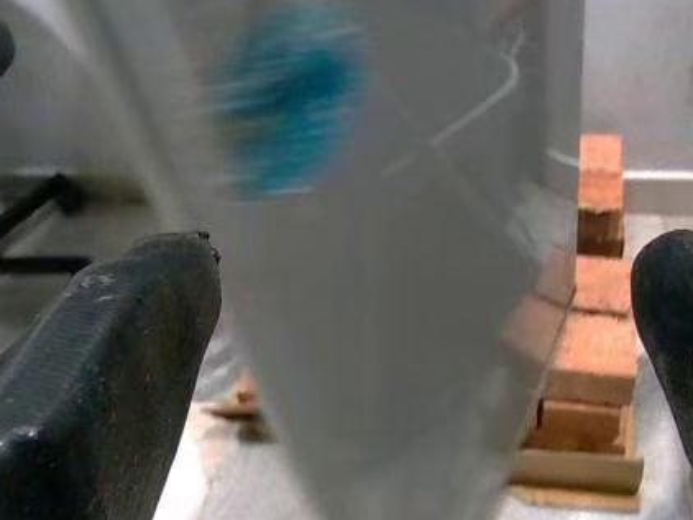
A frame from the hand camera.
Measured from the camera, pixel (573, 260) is 0.804 meters away.
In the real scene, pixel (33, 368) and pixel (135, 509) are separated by 0.022 meters, point to point.
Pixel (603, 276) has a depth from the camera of 0.848 meters.
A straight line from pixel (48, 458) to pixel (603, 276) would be 0.866 meters long.
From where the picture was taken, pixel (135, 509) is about 0.077 meters away.
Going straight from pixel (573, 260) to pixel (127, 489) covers 0.791 meters.
